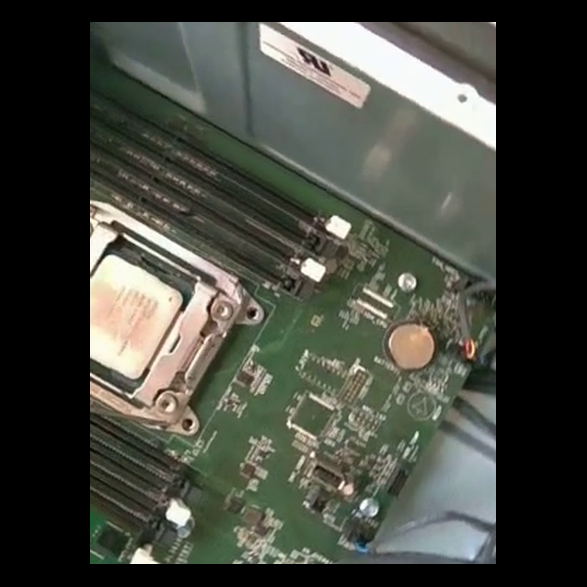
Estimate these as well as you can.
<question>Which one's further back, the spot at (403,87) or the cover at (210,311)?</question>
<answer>cover at (210,311)</answer>
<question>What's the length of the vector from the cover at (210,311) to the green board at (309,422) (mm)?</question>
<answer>66</answer>
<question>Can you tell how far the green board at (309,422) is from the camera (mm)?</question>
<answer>247</answer>
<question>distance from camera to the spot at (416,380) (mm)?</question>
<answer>249</answer>
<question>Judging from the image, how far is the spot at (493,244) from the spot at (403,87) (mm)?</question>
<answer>114</answer>
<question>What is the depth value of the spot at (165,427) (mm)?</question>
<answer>242</answer>
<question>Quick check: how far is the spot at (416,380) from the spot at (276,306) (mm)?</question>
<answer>70</answer>
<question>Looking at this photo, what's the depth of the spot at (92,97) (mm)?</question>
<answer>237</answer>
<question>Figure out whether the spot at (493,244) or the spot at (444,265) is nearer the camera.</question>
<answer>spot at (493,244)</answer>
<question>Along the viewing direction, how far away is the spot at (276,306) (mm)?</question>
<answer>245</answer>
